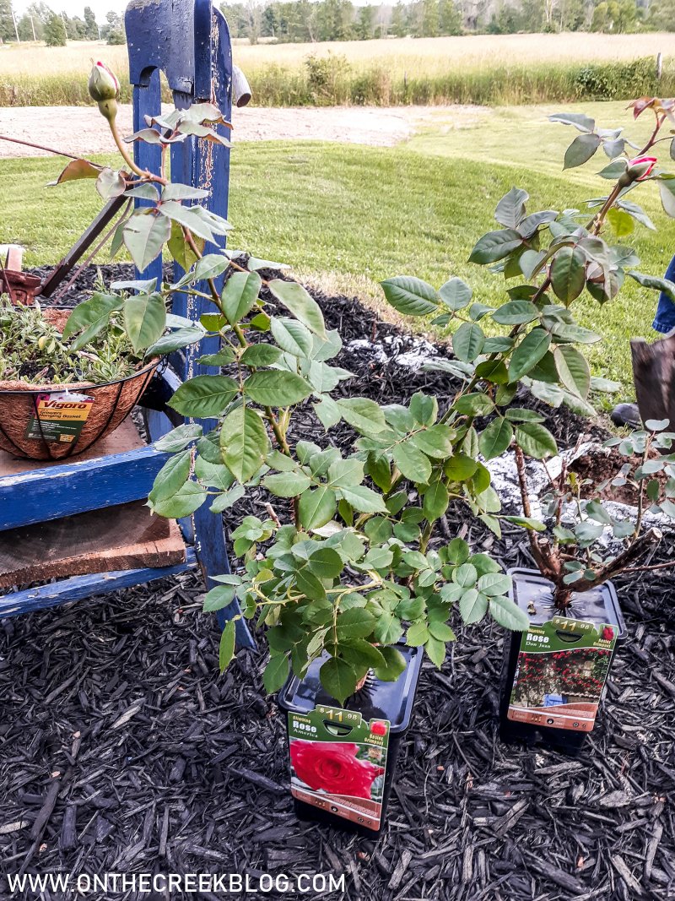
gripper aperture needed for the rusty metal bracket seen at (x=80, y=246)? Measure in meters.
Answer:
Roughly 0.02 metres.
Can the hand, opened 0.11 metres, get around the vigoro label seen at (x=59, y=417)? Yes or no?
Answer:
yes
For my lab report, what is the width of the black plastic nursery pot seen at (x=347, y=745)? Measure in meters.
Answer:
Looks like 0.16 metres.
